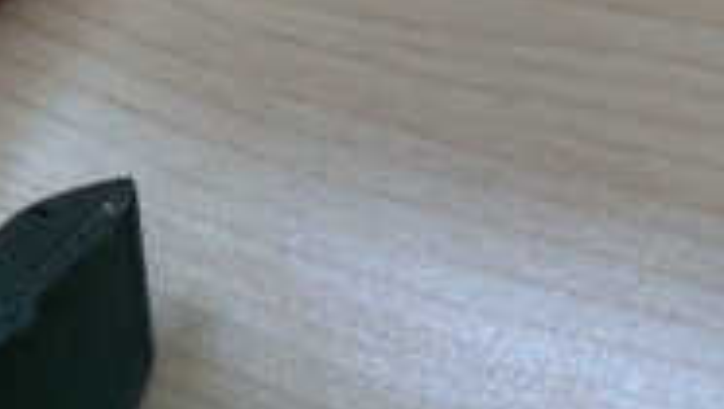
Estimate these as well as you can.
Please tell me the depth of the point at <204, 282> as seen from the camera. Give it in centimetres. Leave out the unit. 10.9
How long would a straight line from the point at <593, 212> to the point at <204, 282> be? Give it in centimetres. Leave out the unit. 5.0
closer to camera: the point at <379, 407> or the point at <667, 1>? point at <379, 407>
